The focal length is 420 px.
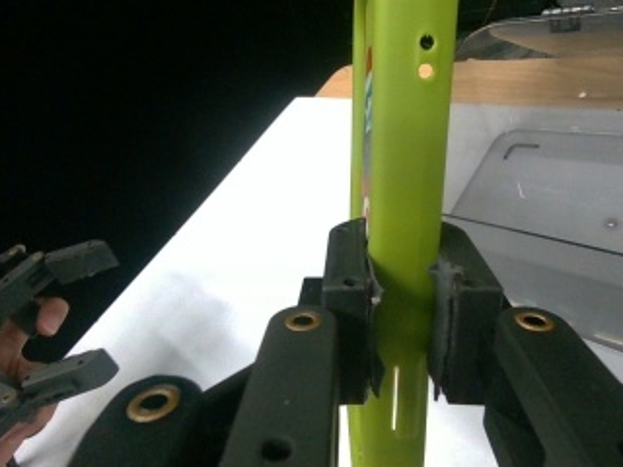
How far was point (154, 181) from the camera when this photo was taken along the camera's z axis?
3.274 feet

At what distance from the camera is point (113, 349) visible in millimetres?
452

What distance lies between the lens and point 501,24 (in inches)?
11.29

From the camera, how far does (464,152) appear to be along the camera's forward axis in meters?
0.366

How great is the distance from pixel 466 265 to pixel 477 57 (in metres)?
0.283

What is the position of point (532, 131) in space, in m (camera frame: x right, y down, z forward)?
(0.186, -0.086, 0.339)

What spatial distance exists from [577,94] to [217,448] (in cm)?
36.7

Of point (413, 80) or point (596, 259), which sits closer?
point (413, 80)

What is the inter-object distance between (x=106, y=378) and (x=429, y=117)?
9.76 inches

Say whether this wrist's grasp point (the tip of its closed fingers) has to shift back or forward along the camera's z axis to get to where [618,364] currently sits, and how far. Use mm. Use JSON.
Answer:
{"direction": "forward", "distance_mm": 101}

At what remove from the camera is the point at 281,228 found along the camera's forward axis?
0.433 m

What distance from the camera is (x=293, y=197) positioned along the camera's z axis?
45.5 cm

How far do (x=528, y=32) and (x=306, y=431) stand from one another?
1.045 ft

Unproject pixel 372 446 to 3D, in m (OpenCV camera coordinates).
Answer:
(0.014, 0.047, 0.093)

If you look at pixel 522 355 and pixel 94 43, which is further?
pixel 94 43

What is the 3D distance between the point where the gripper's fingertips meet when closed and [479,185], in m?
0.256

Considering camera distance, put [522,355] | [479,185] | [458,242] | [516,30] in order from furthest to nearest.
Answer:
[479,185], [516,30], [458,242], [522,355]

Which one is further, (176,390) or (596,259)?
(596,259)

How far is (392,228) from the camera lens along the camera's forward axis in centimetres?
8.2

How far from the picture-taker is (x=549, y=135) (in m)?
0.328

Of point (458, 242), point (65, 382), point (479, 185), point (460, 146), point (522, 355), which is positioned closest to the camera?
point (522, 355)

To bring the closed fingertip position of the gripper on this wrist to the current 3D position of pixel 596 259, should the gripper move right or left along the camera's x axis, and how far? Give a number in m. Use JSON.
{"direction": "right", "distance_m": 0.161}

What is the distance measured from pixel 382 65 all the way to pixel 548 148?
30.7 centimetres

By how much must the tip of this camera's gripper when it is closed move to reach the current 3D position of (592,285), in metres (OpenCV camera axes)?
(0.153, 0.025, 0.132)

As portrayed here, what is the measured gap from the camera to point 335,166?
1.474ft

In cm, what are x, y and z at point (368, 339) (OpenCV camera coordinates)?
(1.1, 1.9, 7.6)

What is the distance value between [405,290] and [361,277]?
1.3 centimetres
